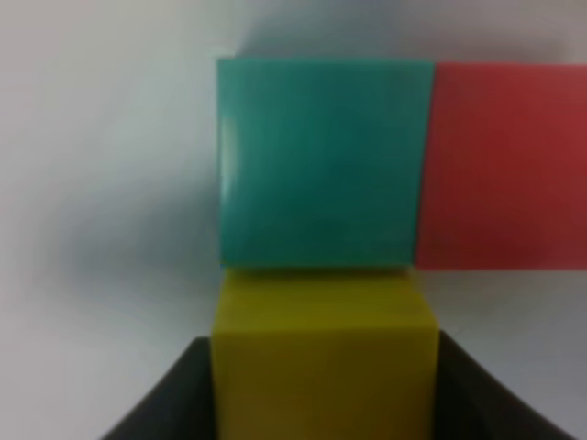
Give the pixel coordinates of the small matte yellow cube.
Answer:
[323,353]

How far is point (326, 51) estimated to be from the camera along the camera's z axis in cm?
14.4

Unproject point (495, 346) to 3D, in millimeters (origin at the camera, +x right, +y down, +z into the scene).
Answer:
(59, 37, 165)

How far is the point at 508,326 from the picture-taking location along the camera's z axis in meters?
0.16

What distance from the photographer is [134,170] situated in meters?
0.15

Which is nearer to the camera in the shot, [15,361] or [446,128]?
[446,128]

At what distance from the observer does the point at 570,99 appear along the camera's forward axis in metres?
0.11

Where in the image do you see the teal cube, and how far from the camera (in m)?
[321,165], 0.112 m

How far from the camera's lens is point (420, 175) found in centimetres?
11.4

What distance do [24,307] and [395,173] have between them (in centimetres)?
11.0

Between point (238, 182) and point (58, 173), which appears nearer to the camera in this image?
point (238, 182)

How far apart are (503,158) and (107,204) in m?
0.10

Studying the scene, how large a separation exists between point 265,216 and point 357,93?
0.100 feet

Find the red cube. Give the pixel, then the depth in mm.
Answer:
(505, 165), 114 mm

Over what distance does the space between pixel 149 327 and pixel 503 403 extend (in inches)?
3.77

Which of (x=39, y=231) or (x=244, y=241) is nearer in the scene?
(x=244, y=241)

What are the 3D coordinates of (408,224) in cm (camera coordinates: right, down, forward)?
(2.3, 0.1, 11.5)

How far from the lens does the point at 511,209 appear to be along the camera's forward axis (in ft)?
0.38

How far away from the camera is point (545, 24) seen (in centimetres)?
14.3

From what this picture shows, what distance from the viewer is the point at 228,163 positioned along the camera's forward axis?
0.367 ft
